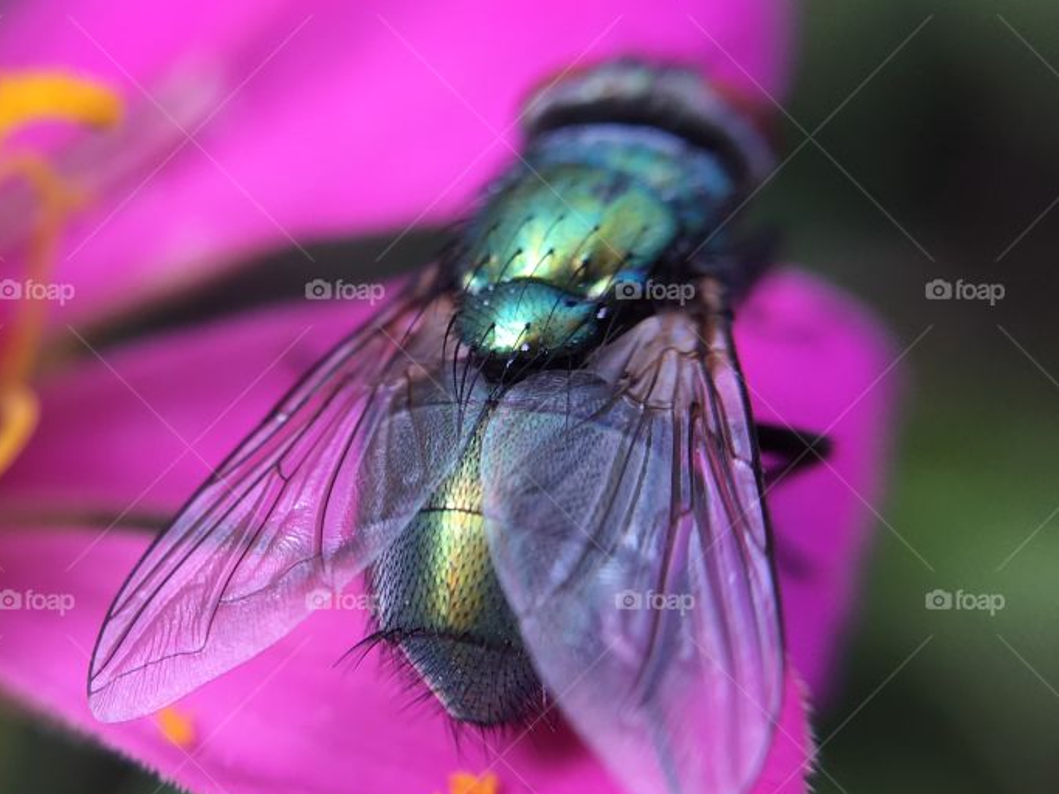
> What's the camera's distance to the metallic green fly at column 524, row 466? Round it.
4 centimetres.
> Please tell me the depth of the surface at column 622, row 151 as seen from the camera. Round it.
4 centimetres.
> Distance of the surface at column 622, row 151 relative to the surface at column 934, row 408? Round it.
1 centimetre.
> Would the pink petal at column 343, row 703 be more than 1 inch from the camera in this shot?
Yes.
